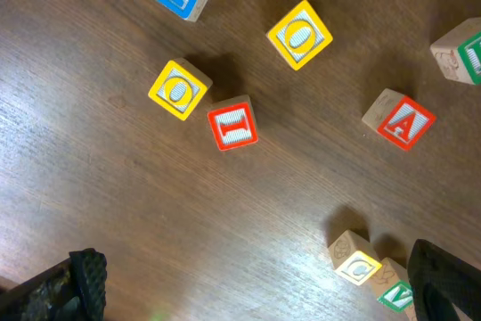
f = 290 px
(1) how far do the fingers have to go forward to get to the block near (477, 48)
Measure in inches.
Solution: 4.8 inches
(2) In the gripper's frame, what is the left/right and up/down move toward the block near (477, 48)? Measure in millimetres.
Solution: 144 millimetres right, 57 millimetres up
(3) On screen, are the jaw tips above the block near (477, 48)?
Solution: no
